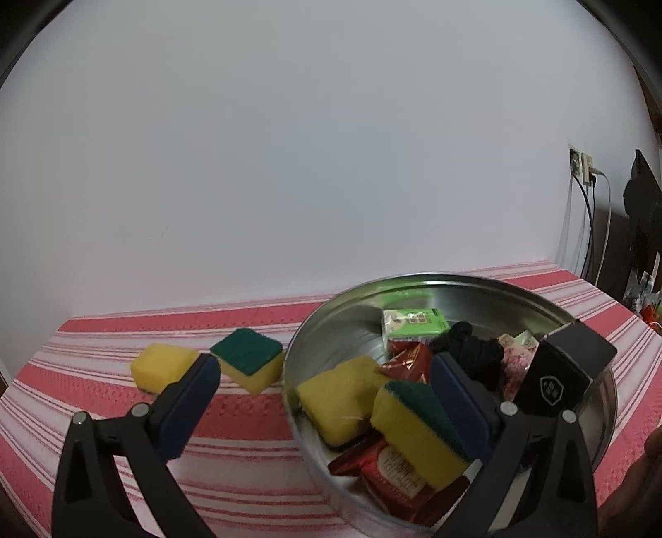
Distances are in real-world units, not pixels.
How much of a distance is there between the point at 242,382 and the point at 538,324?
12.52 inches

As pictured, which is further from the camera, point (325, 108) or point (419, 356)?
point (325, 108)

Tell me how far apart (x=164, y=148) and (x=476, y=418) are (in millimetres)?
442

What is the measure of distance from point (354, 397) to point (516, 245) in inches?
19.55

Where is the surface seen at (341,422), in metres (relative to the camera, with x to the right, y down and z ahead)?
(0.010, 0.091, 0.144)

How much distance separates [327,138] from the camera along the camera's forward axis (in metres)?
0.318

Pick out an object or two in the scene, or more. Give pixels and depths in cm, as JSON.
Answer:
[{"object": "metal bowl", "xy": [476, 286], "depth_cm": 27.2}]

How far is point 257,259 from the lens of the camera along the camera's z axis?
37.8cm

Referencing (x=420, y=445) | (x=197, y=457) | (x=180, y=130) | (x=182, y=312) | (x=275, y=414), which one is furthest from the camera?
(x=182, y=312)

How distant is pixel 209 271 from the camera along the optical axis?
0.375 m

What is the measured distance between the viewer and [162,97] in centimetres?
24.9

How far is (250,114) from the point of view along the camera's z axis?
289 mm

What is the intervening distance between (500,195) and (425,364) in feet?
1.285

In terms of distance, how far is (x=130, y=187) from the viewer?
30.0 centimetres

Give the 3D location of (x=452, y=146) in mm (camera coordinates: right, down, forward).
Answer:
(208, -222, 337)

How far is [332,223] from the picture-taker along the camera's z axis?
0.371 meters

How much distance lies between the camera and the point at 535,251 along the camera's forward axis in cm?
43.7

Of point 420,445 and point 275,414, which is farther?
point 275,414
